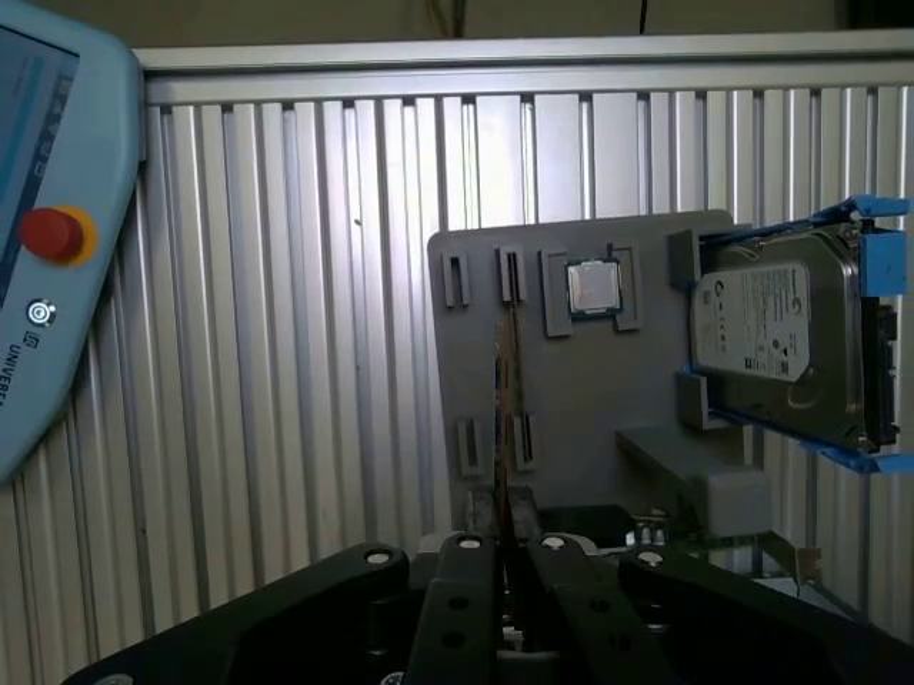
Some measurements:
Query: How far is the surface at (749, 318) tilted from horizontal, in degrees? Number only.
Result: 86
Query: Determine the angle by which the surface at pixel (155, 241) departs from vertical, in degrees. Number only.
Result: 90
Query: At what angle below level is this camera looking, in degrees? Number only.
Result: 85
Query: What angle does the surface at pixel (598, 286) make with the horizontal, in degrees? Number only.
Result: 3
